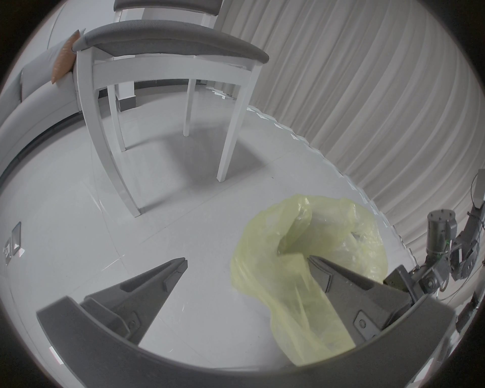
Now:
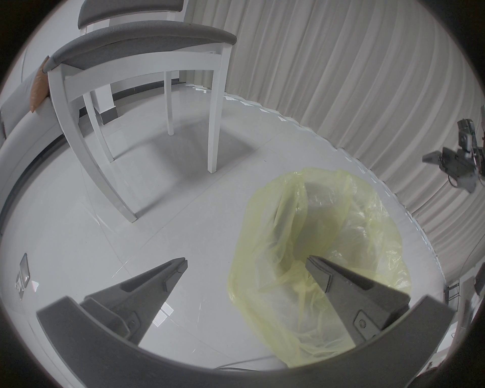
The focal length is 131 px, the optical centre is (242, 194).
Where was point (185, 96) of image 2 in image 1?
[203, 99]
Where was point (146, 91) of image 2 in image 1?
[167, 86]
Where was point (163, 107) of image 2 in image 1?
[183, 107]
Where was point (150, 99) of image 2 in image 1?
[170, 95]
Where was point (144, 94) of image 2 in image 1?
[165, 89]
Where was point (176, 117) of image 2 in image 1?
[193, 118]
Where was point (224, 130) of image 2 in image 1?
[239, 141]
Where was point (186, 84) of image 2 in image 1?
[206, 87]
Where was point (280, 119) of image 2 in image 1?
[292, 137]
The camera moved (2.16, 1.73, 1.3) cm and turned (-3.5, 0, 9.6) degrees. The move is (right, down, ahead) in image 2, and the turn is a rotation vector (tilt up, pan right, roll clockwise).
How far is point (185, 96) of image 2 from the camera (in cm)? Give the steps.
In image 1: (203, 99)
Lens distortion: too large to triangulate
Depth ≈ 110.3 cm
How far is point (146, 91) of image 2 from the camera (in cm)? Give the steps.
In image 1: (167, 86)
Lens distortion: too large to triangulate
Depth ≈ 116.1 cm
